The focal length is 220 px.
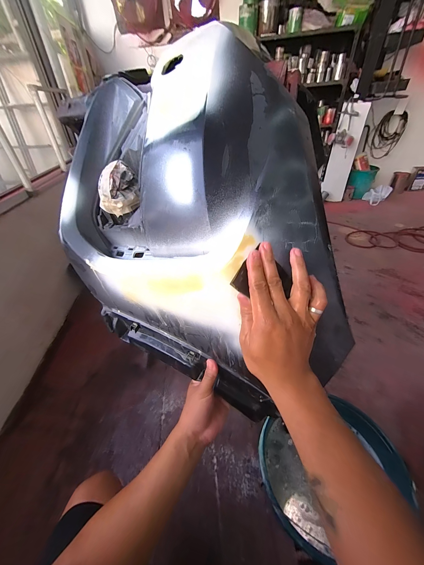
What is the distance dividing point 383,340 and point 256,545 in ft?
3.164

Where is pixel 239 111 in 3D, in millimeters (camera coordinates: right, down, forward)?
(39, -243, 318)

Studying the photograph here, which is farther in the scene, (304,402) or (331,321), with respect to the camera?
(331,321)

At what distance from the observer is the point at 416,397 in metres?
0.893

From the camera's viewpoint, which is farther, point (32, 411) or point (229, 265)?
point (32, 411)

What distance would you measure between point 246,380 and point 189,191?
32.2 centimetres

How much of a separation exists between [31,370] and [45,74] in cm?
206.9

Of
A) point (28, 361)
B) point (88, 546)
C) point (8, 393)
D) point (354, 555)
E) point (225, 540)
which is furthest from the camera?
point (28, 361)

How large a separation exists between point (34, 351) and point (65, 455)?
0.577 meters

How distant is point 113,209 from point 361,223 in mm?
2442

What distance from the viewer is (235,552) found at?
0.628m

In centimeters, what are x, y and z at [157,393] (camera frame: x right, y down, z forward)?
(-24.4, 49.8, 101.0)

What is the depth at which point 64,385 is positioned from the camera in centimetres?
115.5

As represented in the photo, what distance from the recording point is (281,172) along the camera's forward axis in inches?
12.11

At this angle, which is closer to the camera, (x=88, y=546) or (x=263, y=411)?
(x=88, y=546)

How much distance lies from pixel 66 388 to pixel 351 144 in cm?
304.3

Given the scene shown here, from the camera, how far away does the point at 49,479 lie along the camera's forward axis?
2.743 ft

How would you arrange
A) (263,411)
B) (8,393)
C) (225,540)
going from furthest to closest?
(8,393) > (225,540) > (263,411)

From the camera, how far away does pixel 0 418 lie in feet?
3.218

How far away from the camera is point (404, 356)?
40.29 inches

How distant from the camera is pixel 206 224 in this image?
29.7cm

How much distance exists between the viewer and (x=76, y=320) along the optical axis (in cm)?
142.0

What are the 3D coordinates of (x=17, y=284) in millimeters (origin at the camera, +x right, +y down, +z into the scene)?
(-957, 10, 1108)
